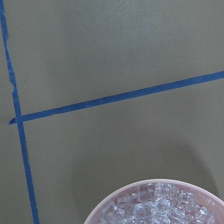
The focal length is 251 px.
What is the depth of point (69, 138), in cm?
39.0
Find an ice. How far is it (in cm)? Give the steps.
Location: (155, 223)
Edges: (101, 216), (214, 216)
Apparent span = 214 - 101 = 113 px
Physical span: about 14.4 cm
Distance from the camera = focal length * physical span / apparent span = 251 * 14.4 / 113 = 32.0 cm
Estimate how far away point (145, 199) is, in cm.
31.9
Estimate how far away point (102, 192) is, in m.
0.380
